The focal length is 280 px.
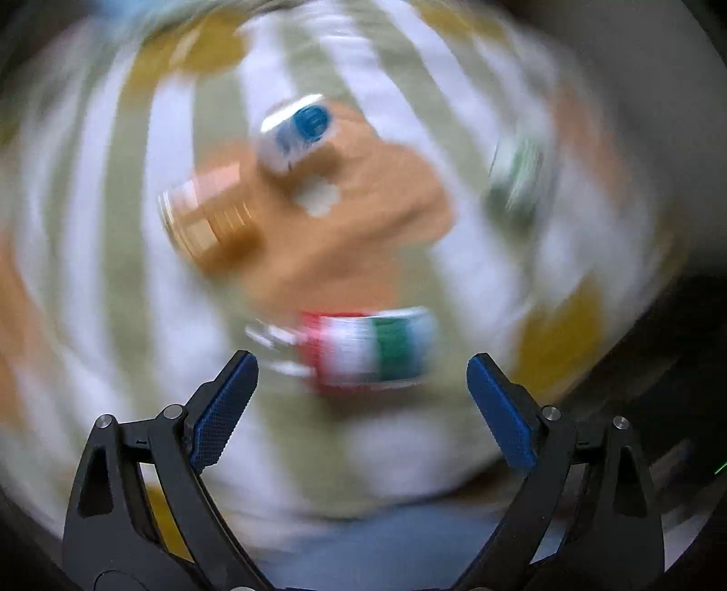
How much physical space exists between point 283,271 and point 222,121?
9.83 inches

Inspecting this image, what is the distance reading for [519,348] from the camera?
0.928ft

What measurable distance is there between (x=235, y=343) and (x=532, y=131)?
566 millimetres

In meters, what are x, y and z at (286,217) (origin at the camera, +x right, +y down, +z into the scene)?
(-0.083, -0.073, 0.282)

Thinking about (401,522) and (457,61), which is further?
(457,61)

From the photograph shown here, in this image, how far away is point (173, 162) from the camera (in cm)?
27.5

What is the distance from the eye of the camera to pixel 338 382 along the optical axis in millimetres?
204

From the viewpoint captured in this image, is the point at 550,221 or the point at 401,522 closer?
the point at 401,522

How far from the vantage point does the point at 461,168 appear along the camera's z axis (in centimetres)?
33.6

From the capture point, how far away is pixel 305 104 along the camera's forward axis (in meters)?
0.274

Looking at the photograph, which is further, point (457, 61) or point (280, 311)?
point (457, 61)

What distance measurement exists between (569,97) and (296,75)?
2.092 feet

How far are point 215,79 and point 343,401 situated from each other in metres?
0.512

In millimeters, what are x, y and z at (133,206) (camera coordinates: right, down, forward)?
(-291, -102, 251)

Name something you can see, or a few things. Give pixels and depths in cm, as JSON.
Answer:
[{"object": "cup", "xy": [364, 350], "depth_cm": 20.0}]

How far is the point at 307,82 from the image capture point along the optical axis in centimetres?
34.3

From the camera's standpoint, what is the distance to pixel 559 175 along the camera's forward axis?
14.72 inches

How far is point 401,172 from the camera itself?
1.036 ft
